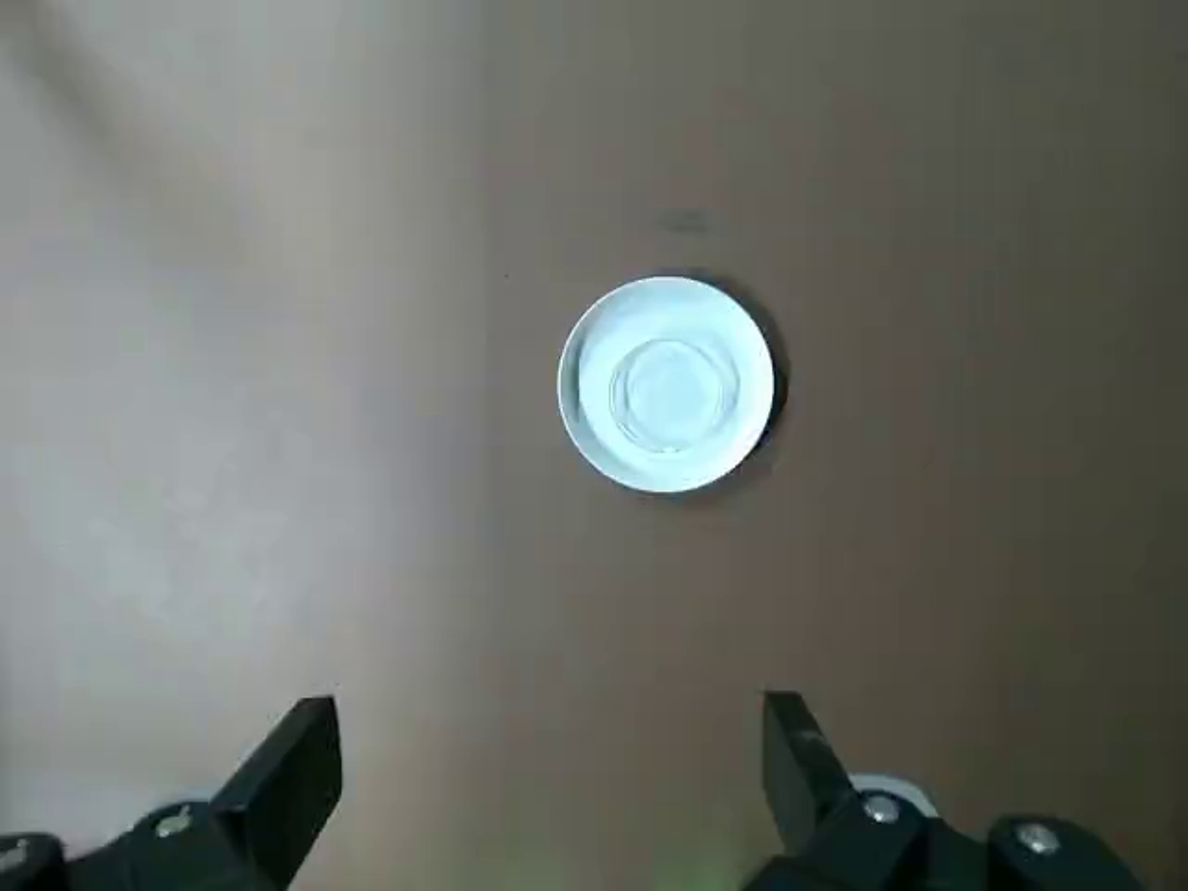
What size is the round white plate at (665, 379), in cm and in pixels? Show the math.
Actual size ~ 18.5 cm
Opposite edges: (589, 461), (741, 309)
Apparent size = sqrt((741 - 589)**2 + (461 - 309)**2) = 215 px
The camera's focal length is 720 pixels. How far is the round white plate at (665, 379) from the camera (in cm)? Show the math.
Depth = focal length * actual size / apparent size = 720 * 18.5 / 215 = 62.0 cm
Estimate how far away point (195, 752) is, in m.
0.708
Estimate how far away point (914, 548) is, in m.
0.642
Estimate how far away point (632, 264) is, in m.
0.623
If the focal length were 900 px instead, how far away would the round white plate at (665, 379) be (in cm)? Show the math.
Depth = focal length * actual size / apparent size = 900 * 18.5 / 215 = 77.4 cm
